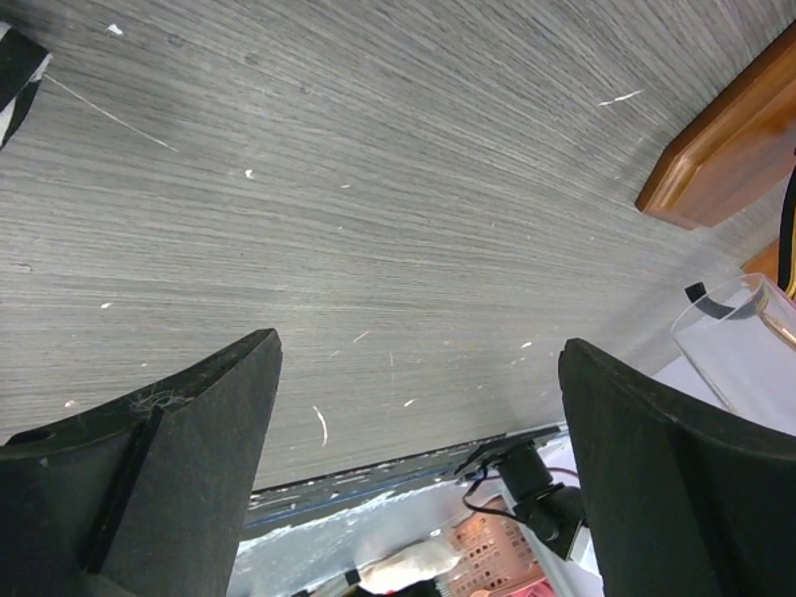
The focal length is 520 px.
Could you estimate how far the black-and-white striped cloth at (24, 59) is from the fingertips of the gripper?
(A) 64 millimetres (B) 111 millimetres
(B)

